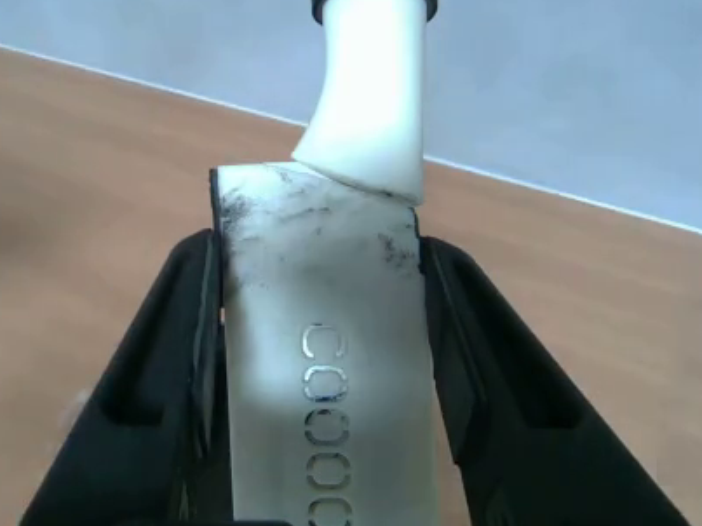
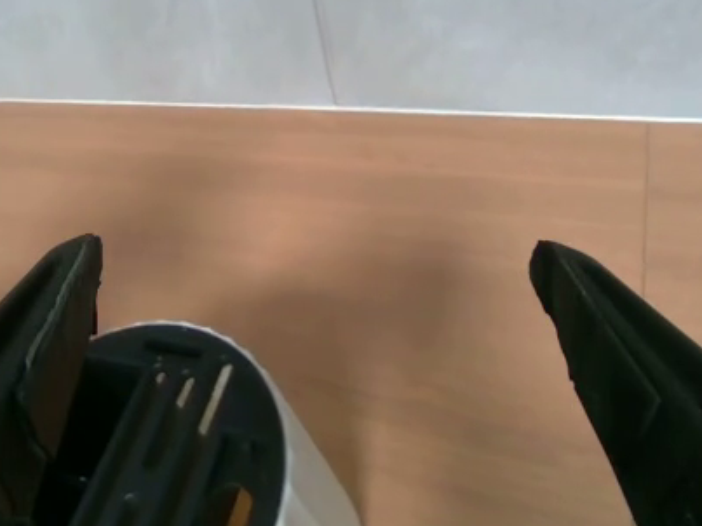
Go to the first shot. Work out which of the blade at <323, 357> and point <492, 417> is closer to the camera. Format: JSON {"answer": "point <492, 417>"}
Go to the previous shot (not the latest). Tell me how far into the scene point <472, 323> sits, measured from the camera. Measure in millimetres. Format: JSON {"answer_mm": 106}
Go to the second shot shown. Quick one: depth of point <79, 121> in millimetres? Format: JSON {"answer_mm": 791}
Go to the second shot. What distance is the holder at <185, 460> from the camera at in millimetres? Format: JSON {"answer_mm": 219}
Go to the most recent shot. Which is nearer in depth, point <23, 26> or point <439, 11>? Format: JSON {"answer": "point <439, 11>"}
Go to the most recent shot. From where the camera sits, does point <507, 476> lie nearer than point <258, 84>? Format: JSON {"answer": true}
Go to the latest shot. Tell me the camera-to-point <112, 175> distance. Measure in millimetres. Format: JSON {"answer_mm": 687}
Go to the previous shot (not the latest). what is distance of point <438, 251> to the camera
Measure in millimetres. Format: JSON {"answer_mm": 125}
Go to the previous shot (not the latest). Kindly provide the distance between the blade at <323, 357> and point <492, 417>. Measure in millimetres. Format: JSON {"answer_mm": 43}
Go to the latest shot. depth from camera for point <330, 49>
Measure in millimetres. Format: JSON {"answer_mm": 609}
